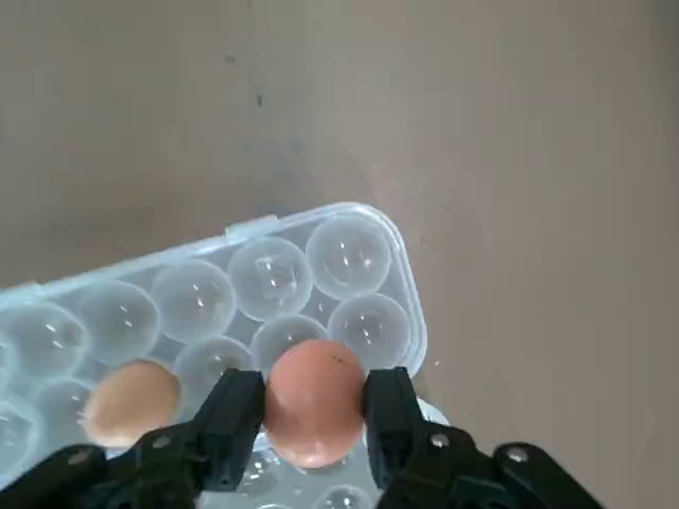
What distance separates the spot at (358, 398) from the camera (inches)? About 5.3 inches
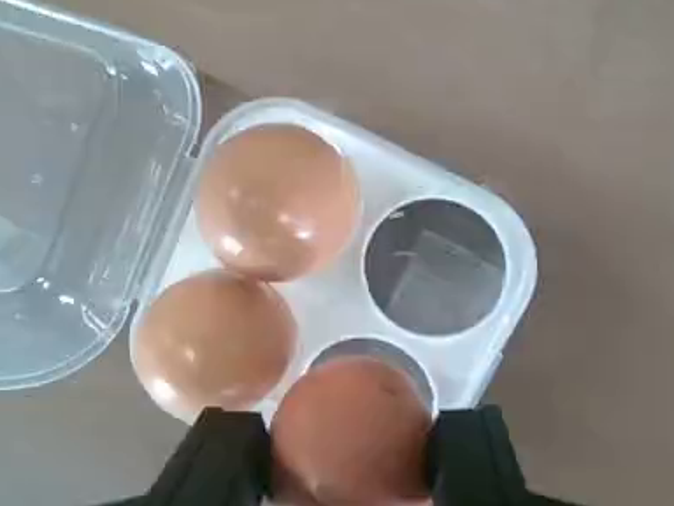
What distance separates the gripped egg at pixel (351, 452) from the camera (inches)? About 5.2 inches
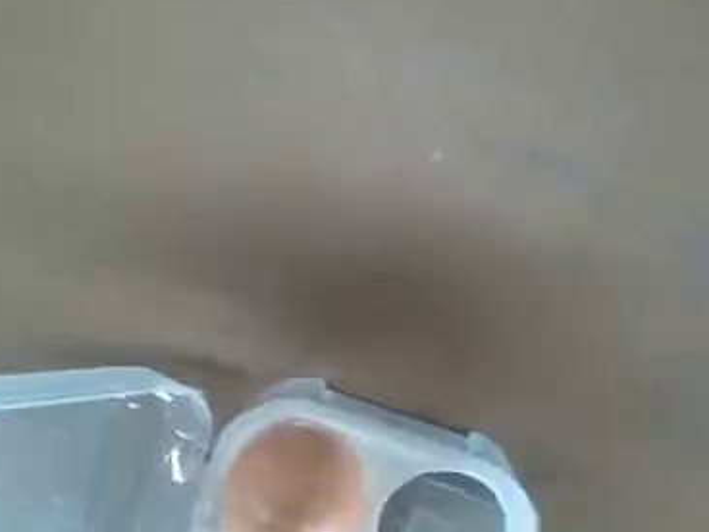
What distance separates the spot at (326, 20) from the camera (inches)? About 9.4 inches
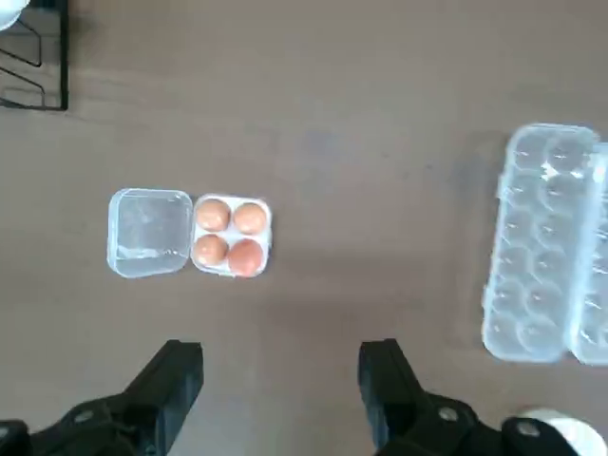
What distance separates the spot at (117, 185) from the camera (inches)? About 20.1 inches
